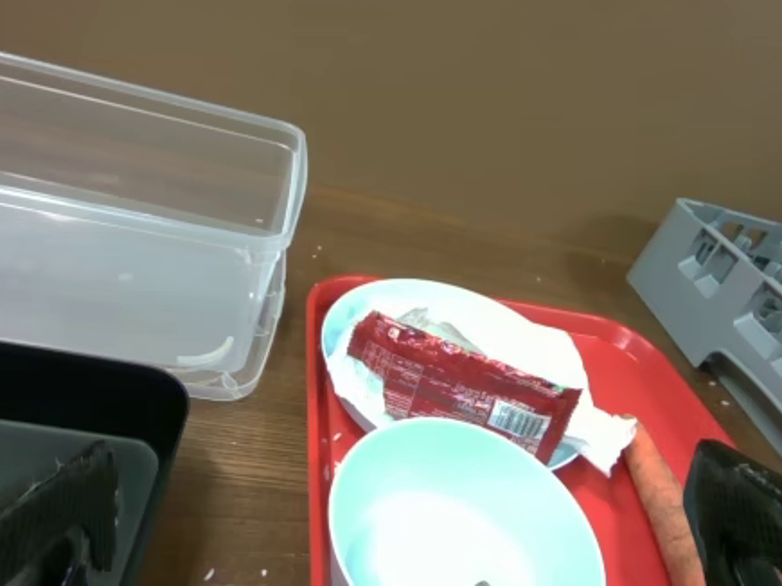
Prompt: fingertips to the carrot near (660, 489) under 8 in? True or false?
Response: false

